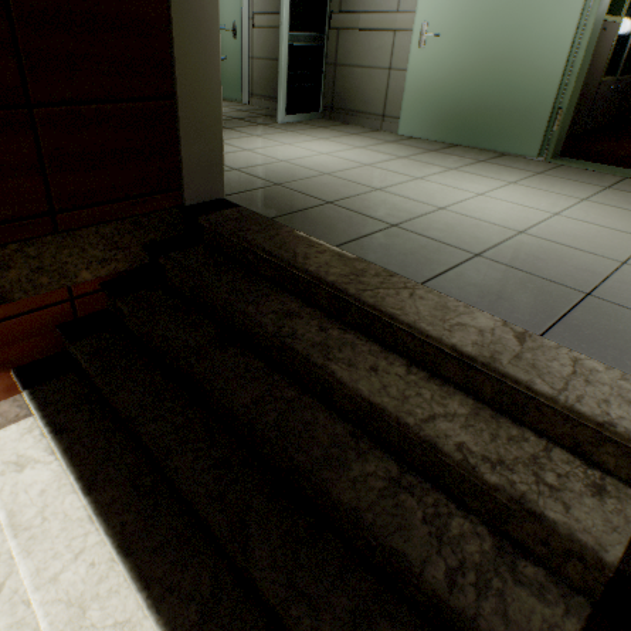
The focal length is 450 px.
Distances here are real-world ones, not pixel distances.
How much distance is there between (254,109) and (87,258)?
15.4 feet

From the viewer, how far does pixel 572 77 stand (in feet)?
12.7

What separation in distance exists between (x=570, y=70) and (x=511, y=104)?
1.59 ft

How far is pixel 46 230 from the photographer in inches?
85.2

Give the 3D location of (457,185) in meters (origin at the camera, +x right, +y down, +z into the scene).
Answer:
(1.03, -0.98, 3.40)

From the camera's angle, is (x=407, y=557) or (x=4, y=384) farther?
(x=4, y=384)

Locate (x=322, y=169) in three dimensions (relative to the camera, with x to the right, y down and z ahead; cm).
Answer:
(5, -118, 358)

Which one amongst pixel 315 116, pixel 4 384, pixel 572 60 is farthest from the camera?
pixel 315 116

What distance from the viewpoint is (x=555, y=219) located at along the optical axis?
9.37ft

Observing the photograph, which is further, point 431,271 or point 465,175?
point 465,175

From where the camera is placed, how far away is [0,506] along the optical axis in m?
1.88

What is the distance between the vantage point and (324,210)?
2.74m

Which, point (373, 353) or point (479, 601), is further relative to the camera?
point (373, 353)

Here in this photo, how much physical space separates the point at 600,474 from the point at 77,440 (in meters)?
1.98

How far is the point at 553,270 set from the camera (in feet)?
7.25

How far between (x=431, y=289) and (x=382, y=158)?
2.45m

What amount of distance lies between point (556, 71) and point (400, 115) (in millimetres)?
1470

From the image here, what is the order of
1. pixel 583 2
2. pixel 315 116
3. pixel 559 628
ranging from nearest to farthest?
pixel 559 628
pixel 583 2
pixel 315 116

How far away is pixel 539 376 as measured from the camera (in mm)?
1507

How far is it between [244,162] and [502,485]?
10.1 ft

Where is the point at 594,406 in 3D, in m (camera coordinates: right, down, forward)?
(0.81, 0.26, 1.41)

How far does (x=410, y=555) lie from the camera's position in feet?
4.40

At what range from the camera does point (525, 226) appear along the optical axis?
2.71 m
